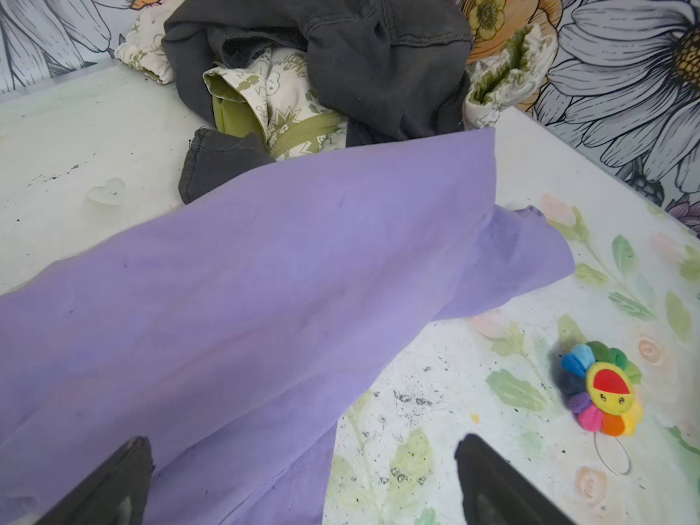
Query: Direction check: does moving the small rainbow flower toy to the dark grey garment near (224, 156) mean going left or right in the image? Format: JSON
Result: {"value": "left"}
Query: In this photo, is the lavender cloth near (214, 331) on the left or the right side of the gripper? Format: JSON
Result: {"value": "left"}
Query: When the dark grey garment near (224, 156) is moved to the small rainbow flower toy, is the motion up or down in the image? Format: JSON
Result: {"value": "down"}
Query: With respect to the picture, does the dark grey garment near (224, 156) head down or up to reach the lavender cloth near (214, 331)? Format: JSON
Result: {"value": "down"}
